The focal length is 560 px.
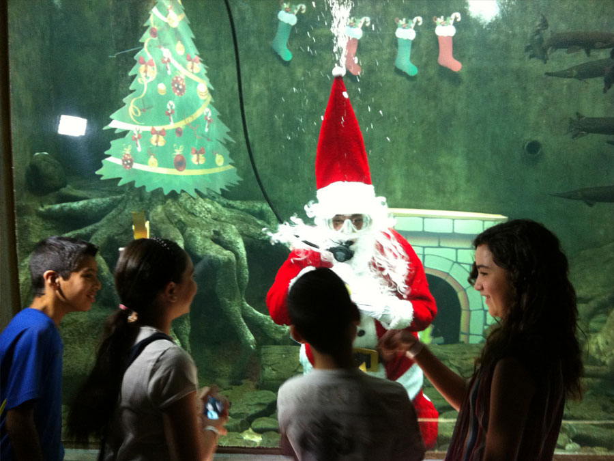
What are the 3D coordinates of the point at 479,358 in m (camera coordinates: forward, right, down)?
(1.34, 0.41, 0.31)

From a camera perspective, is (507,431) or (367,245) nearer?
(507,431)

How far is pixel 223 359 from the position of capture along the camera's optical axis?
312 cm

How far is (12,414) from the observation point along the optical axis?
1.50 m

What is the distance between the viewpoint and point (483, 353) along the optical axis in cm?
130

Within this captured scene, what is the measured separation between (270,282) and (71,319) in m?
1.11

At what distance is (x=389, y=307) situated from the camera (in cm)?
246

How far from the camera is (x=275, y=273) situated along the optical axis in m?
3.10

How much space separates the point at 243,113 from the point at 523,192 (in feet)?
5.37

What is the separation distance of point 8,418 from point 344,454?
964mm

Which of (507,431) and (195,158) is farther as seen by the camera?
(195,158)

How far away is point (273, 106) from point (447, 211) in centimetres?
113

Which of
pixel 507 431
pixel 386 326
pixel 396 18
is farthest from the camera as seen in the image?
pixel 396 18

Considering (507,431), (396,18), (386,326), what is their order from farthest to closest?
(396,18)
(386,326)
(507,431)

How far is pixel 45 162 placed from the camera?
2973 mm

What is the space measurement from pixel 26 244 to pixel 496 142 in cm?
263

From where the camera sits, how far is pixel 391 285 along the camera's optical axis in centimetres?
257

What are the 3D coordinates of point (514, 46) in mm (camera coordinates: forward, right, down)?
(3084, 1148, -1018)

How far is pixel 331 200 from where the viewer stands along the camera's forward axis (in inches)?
102

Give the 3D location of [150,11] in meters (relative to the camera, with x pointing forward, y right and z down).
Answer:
(2.97, -0.83, -1.16)

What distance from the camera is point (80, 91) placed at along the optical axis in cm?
299

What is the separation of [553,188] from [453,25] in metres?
1.07
